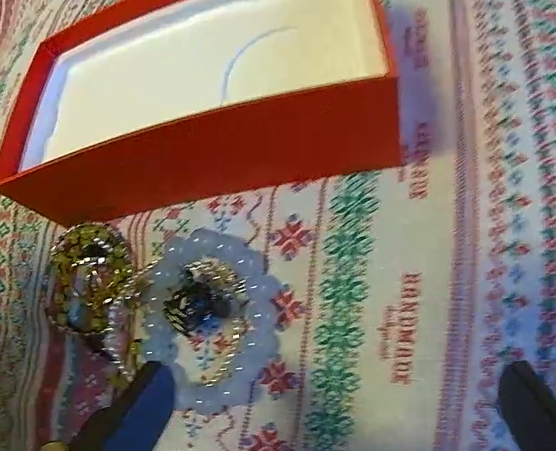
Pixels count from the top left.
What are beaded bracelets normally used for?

Wearing as jewelry

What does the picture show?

An open red box with a pale interior and some beaded jewelry sit on a patterned cloth, with dark gripper tips at the lower edge.

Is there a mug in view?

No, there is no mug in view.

What's the camera's distance to the point @ (195, 306) in meters?

0.173

